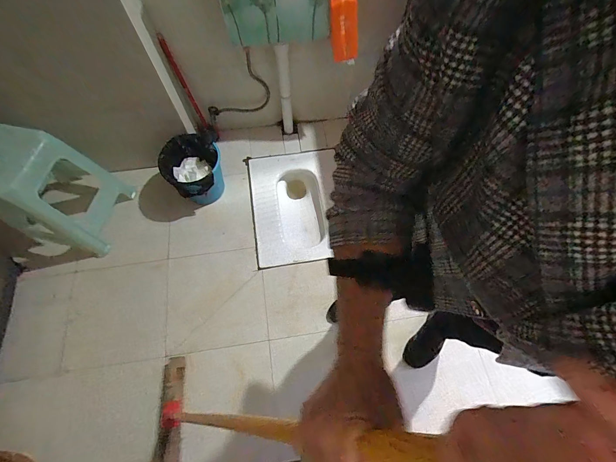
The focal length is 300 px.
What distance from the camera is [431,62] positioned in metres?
0.196

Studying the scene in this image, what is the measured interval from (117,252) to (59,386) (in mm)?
517

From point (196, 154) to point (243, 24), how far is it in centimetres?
52.1

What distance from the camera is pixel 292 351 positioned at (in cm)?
120.3

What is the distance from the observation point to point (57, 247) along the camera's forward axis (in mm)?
1234

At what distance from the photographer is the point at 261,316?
4.031 feet

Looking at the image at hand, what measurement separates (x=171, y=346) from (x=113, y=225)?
58.6cm

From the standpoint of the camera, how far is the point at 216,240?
4.353ft

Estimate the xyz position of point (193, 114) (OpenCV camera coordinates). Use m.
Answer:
(-0.479, -0.487, 1.257)

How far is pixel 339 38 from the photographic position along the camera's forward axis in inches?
38.77

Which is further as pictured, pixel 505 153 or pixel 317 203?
pixel 317 203

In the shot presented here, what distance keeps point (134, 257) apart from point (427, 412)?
1335 millimetres

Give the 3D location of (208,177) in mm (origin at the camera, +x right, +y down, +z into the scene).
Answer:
(-395, -213, 1184)

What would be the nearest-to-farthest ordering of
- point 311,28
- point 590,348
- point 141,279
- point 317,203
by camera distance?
point 590,348 → point 311,28 → point 141,279 → point 317,203

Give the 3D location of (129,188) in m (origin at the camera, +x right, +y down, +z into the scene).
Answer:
(-0.812, -0.194, 1.366)

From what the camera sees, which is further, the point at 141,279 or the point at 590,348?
the point at 141,279

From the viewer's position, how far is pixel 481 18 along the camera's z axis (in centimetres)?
15.2

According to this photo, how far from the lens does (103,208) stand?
4.254 feet

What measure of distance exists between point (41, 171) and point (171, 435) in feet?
3.387

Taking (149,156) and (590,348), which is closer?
(590,348)

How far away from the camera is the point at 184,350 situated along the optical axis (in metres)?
1.139

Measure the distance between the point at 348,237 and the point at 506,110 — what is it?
0.181 metres

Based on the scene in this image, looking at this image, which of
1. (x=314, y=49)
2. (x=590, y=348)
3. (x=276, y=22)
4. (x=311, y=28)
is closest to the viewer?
(x=590, y=348)
